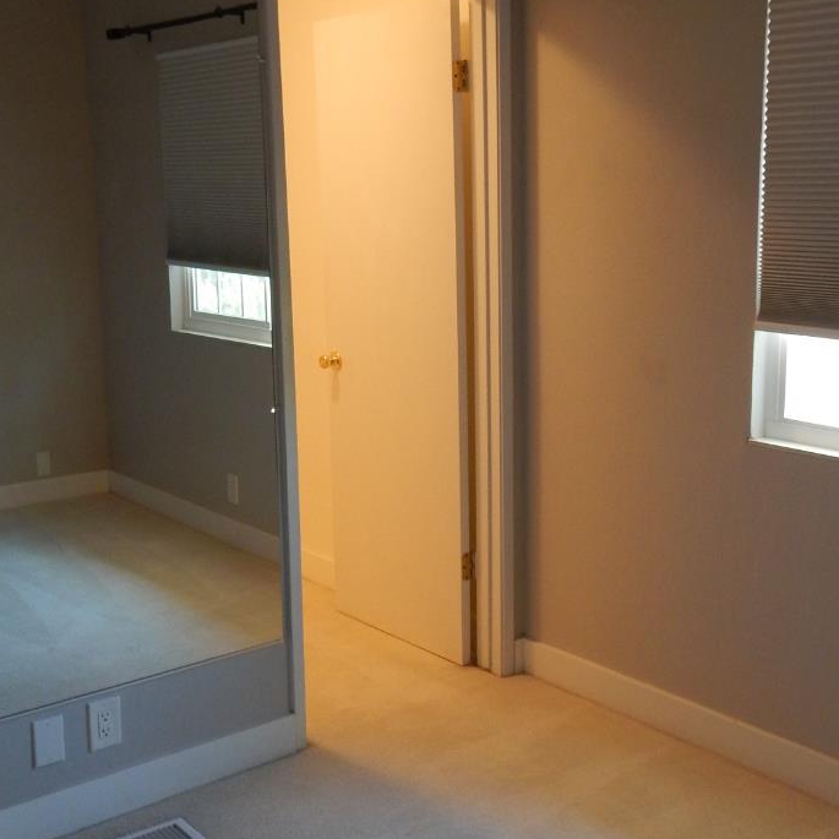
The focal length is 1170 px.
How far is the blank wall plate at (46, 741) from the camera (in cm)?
272.8
